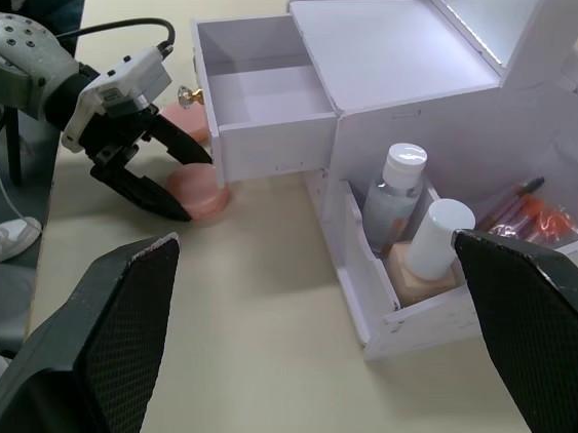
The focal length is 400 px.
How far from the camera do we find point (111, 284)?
2.68 inches

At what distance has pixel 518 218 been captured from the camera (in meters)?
0.306

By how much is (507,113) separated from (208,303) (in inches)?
9.79

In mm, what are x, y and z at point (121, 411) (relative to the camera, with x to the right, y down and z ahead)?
(-28, 32, 67)

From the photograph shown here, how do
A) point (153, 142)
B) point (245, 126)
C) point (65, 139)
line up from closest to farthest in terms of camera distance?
point (245, 126)
point (65, 139)
point (153, 142)

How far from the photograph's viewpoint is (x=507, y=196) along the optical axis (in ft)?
1.060

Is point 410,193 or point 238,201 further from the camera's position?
point 238,201

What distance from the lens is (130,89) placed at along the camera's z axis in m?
0.263

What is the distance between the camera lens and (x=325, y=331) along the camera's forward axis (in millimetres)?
287

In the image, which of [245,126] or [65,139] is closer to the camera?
[245,126]

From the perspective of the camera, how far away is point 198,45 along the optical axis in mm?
307

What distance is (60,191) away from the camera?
0.351 metres

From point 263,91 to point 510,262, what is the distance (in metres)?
0.283

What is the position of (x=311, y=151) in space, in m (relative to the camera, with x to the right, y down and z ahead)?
(0.016, -0.044, 0.275)

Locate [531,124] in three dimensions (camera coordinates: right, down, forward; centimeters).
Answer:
(17.4, -6.6, 28.9)

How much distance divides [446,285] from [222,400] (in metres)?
0.154

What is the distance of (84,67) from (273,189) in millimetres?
183

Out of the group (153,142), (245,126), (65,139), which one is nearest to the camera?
(245,126)

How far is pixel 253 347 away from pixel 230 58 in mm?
241

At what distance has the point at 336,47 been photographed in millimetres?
297

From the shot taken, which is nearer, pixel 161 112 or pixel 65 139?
pixel 65 139

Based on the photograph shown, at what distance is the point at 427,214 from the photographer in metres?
0.211

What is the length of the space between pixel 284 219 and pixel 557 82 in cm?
21.9
